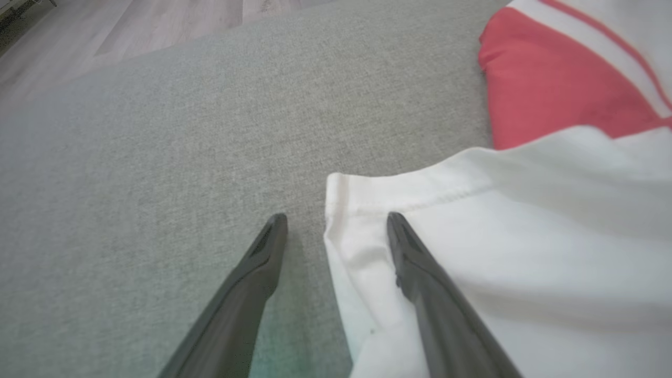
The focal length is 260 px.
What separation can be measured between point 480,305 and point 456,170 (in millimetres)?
53

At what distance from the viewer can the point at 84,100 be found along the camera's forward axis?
19.7cm

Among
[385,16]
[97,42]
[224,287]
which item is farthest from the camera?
[97,42]

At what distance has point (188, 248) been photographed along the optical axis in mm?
106

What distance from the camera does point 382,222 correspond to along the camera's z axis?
10.2 centimetres

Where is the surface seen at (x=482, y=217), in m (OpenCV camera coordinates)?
(0.055, 0.007, 0.096)

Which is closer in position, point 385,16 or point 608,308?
point 608,308

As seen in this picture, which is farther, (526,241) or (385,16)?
(385,16)

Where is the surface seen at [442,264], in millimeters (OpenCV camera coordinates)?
(37, 23, 89)

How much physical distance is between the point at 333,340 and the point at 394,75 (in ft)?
0.458

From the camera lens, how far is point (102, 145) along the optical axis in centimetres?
15.5

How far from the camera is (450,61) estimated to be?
0.148m

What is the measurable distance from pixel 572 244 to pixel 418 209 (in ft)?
0.173

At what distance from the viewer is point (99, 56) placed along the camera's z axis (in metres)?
1.111

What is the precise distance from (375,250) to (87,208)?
14.7cm

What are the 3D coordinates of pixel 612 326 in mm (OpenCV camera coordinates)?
(85, 39, 73)

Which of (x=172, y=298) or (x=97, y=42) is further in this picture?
(x=97, y=42)

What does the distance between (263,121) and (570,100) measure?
0.466 feet

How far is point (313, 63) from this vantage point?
0.547ft

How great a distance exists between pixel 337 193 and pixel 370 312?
0.048m

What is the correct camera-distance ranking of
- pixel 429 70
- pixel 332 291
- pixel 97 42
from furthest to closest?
pixel 97 42 → pixel 429 70 → pixel 332 291

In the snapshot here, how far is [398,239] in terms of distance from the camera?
8.8 centimetres

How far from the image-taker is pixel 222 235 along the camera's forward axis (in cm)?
10.7
